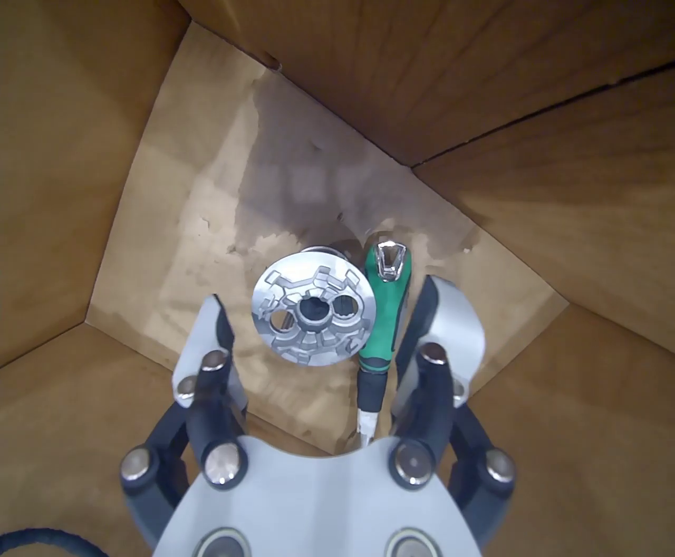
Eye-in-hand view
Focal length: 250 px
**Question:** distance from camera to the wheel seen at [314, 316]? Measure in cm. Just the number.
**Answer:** 11.6

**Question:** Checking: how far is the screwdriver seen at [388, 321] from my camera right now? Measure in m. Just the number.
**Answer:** 0.153

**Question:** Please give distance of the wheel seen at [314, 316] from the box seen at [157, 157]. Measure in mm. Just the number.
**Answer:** 136

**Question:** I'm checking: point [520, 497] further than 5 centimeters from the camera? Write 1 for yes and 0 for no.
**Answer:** 1

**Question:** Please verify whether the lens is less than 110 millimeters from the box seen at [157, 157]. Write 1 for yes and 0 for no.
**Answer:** 0

